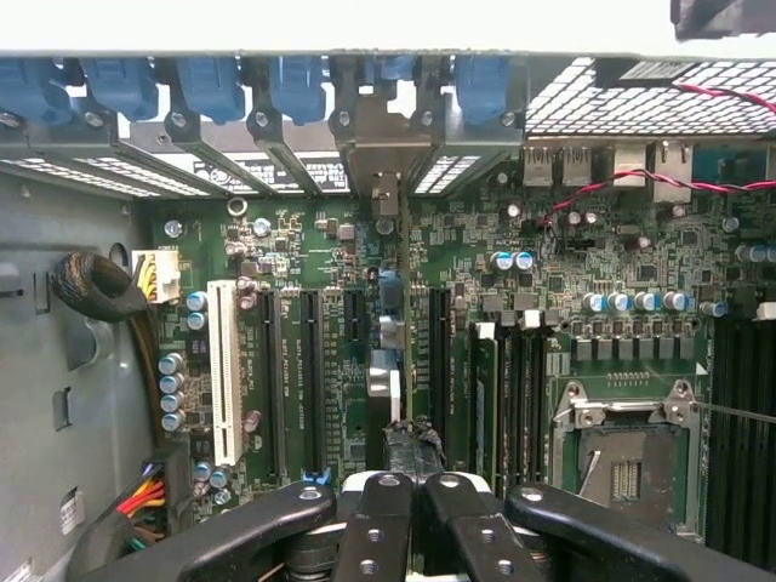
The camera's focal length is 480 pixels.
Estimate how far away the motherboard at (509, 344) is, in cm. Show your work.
Physical size ≈ 27.4 cm
Opposite edges: (160, 331), (713, 353)
Size in the image = √((713 - 160)² + (353 - 331)²) = 553 px
Distance from the camera = focal length × physical size / size in the image = 480 × 27.4 / 553 = 23.8 cm
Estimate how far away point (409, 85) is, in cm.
11.7
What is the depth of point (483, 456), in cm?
21.8
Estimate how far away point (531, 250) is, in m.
0.231
